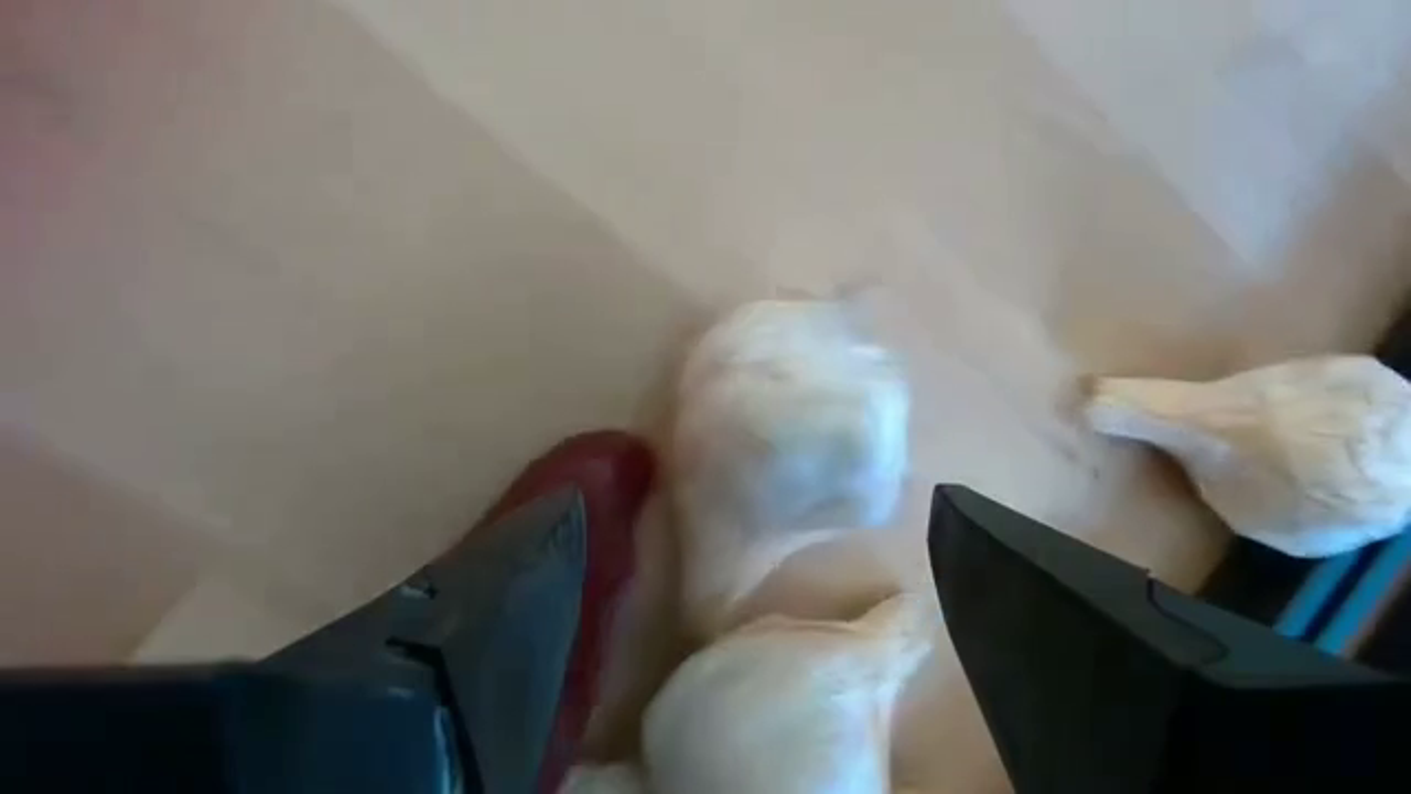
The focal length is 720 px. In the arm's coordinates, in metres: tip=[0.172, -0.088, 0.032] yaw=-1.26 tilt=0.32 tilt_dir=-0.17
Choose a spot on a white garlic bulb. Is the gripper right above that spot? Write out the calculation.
White garlic bulb: pixel (790, 389)
Going straight down, the gripper lands at: (756, 499)
Offset right in the image: about 0.005 m
Offset up in the image: about 0.018 m
Image right, in the arm's axes = (cos(yaw), sin(yaw)) = (cos(-1.26), sin(-1.26)) = (0.306, -0.952)
Image up, in the arm's axes = (-sin(yaw), cos(yaw)) = (0.952, 0.306)
Move = offset right * image right + offset up * image up = 0.005 * (0.306, -0.952) + 0.018 * (0.952, 0.306) = (0.019, 0.001) m
New position = tip + move = (0.172, -0.088) + (0.019, 0.001) = (0.191, -0.087) m
Length of the move = sqrt(0.019^2 + 0.001^2) = 0.019 m
Lined up (within 0.02 m)? 0.019 < 0.02, so yes
